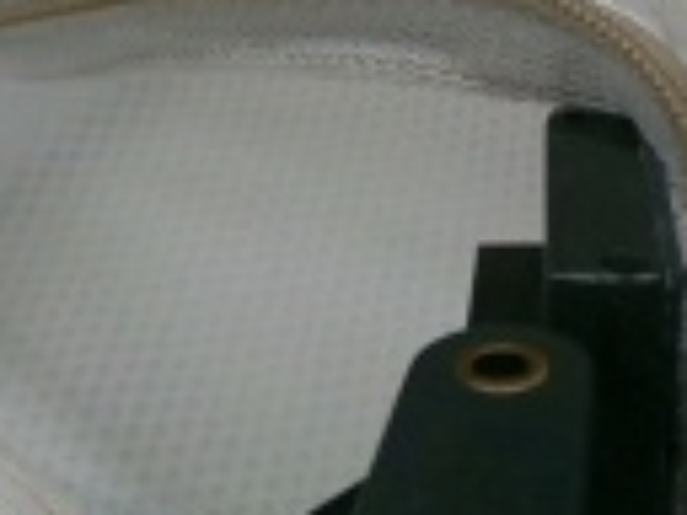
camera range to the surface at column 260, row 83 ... 23.6 centimeters
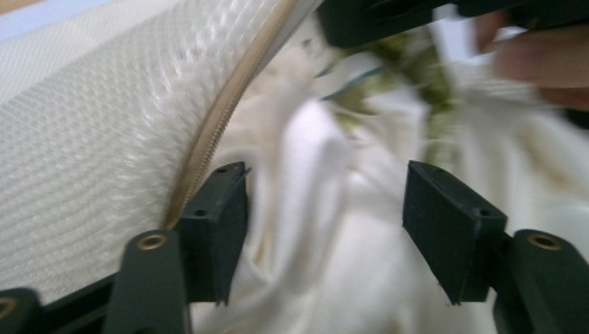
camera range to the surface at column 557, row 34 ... 12.0 centimeters
